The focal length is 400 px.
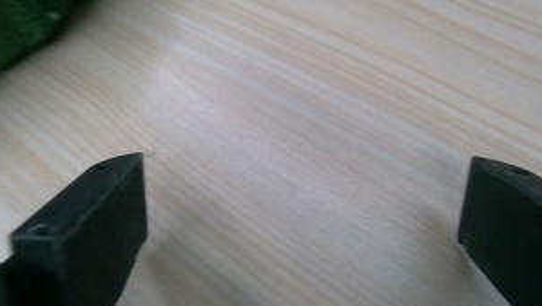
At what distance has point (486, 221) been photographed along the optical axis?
0.269 ft

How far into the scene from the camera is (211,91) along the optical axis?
126 millimetres

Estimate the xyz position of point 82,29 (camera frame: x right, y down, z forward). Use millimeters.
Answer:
(-67, -44, 138)

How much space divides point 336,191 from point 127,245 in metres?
0.058

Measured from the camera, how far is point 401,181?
0.113 m

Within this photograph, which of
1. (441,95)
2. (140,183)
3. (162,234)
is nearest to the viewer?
(140,183)

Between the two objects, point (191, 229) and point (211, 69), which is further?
point (211, 69)

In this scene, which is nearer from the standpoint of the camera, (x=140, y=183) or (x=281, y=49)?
(x=140, y=183)

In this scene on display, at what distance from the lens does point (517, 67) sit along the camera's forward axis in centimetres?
13.1

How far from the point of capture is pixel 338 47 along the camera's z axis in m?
0.134

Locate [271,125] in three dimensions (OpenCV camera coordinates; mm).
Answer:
(0, -8, 121)

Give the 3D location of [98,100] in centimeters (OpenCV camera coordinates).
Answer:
(-5.5, -1.7, 12.5)

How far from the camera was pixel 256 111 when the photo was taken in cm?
12.3

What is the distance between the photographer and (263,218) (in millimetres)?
108

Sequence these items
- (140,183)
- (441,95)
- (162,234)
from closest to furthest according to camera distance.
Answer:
(140,183) < (162,234) < (441,95)

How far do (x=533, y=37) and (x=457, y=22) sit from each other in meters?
0.026

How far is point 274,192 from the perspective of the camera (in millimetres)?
112

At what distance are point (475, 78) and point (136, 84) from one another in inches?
4.36

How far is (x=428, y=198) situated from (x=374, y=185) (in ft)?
0.050

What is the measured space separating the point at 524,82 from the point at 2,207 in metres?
0.164

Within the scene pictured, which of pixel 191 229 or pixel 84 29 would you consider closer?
pixel 191 229

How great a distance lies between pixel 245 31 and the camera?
0.137m
